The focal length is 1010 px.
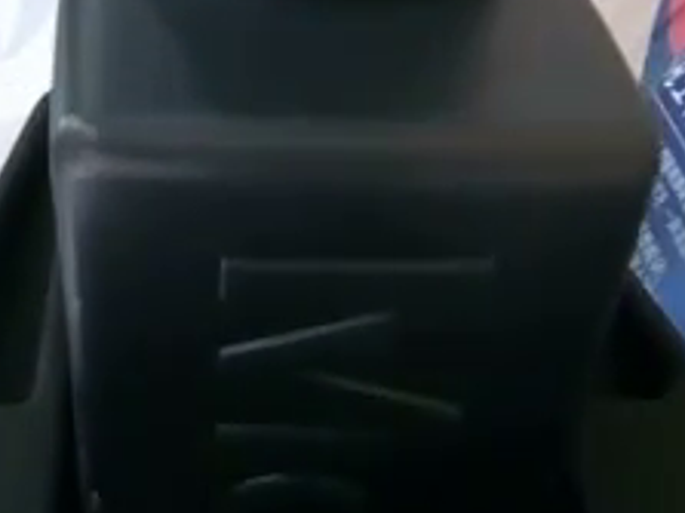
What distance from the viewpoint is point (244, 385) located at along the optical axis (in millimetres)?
68

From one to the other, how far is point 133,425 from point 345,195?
0.02 m

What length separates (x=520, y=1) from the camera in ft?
0.23

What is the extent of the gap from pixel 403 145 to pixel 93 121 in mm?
18

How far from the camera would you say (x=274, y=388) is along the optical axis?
0.07 metres

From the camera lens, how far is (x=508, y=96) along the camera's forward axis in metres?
0.06

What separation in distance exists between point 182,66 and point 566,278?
0.03 m

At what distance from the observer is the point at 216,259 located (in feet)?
0.20

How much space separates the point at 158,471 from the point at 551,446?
0.091 ft

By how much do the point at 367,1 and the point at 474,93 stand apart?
0.01 metres

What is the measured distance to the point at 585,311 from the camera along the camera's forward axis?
68mm

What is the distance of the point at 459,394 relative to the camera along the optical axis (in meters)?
0.07

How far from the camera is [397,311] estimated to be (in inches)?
2.58

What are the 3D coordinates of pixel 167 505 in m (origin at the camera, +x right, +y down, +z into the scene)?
(-0.013, 0.018, 0.075)

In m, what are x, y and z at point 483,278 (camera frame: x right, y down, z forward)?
(0.008, 0.001, 0.064)

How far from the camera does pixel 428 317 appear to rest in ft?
0.22

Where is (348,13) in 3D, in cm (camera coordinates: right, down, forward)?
(0.0, -1.6, 6.7)
